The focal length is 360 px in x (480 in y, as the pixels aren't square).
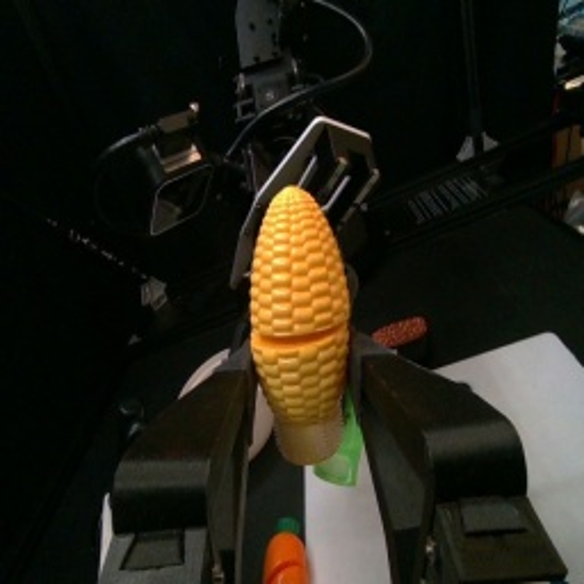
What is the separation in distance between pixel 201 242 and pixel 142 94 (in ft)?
0.89

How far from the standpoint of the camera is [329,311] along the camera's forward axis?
103 mm

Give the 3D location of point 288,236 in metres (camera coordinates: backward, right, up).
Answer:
(-0.104, -0.001, 0.013)

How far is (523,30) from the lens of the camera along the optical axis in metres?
0.65

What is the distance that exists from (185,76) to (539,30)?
2.256 feet

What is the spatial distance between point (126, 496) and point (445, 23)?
832 millimetres

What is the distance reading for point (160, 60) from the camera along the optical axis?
2.440ft

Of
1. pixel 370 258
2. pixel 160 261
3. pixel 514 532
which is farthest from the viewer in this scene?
pixel 160 261

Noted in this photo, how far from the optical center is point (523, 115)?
0.70 metres

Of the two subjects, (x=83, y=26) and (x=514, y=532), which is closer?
(x=514, y=532)

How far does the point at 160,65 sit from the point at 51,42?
224 mm

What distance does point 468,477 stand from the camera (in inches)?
2.38

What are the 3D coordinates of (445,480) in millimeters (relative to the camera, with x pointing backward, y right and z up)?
(-60, 26, -24)

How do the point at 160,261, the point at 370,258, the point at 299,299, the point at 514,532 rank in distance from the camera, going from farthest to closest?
1. the point at 160,261
2. the point at 370,258
3. the point at 299,299
4. the point at 514,532

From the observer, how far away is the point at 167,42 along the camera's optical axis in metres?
0.73

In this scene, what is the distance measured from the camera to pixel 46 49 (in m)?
0.72

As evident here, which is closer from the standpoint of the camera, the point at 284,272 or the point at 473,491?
the point at 473,491

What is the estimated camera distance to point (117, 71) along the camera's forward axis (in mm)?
753

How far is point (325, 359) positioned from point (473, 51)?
2.486 feet

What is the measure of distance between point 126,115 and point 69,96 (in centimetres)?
11.7

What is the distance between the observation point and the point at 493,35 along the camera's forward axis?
669mm

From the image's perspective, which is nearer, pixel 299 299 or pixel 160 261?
pixel 299 299

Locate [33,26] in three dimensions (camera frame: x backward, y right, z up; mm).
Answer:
(-708, -519, 402)
